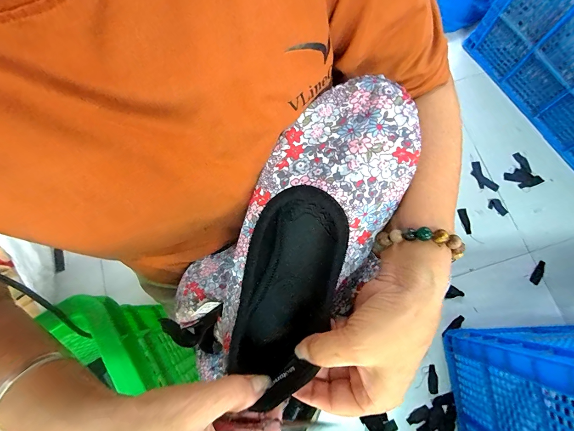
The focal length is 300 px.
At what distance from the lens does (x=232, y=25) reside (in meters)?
0.157

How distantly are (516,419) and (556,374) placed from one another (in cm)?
17.3

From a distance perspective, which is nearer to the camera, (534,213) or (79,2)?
(79,2)

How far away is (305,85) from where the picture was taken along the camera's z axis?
19.6 cm

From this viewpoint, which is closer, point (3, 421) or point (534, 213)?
point (3, 421)

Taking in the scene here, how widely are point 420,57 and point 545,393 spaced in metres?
0.604

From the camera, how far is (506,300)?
859 mm

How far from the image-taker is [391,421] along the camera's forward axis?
76.2 cm

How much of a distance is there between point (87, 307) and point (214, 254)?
149 millimetres

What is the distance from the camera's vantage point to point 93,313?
31.7 centimetres

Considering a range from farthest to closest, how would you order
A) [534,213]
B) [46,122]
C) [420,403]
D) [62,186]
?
[534,213], [420,403], [62,186], [46,122]

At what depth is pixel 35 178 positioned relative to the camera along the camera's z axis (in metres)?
0.183

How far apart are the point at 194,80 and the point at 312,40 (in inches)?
2.94

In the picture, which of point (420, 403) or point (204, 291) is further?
point (420, 403)

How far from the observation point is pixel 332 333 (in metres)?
0.194

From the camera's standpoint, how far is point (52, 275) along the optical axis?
2.639ft

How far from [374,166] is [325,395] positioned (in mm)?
166

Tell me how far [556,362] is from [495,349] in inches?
5.45

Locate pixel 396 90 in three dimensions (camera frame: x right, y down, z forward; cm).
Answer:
(7.6, -8.7, 20.6)

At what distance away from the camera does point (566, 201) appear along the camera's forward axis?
34.61 inches

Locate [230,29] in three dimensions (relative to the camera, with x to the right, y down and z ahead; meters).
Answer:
(-0.030, -0.099, 0.158)

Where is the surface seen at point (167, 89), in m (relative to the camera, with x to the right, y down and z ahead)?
(-0.067, -0.071, 0.167)

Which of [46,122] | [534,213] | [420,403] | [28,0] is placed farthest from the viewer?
[534,213]
